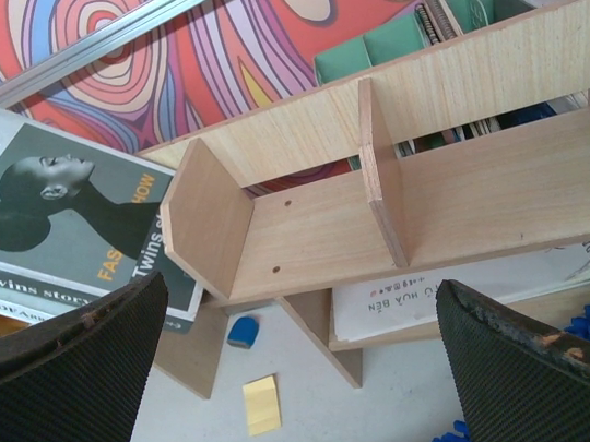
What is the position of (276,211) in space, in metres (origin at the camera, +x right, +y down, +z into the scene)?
(-0.021, -0.011, 0.505)

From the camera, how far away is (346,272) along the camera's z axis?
15.74 inches

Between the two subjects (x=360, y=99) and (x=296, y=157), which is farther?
(x=296, y=157)

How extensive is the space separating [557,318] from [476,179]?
16.2cm

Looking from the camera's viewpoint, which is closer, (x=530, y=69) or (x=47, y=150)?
(x=530, y=69)

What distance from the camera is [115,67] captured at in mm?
698

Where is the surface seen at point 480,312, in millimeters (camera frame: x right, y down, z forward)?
(50, 25, 113)

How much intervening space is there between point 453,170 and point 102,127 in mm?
613

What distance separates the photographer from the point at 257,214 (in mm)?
519

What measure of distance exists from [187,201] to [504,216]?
0.950ft

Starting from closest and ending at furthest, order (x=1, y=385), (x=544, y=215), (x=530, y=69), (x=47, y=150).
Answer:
(x=1, y=385) < (x=544, y=215) < (x=530, y=69) < (x=47, y=150)

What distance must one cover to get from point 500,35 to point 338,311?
0.328 m

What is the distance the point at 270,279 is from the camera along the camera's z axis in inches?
17.20

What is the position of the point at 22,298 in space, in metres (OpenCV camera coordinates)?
(-0.248, 0.071, 0.394)

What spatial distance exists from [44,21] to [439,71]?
592 mm

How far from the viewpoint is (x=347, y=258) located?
1.344ft

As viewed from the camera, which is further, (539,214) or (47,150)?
(47,150)

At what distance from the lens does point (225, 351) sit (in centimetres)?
72.6

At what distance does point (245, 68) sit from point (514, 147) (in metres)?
0.457

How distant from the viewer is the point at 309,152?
463 millimetres

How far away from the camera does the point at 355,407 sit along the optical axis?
0.566m

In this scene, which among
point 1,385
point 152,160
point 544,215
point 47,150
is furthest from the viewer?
point 152,160

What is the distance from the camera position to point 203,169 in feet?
1.513
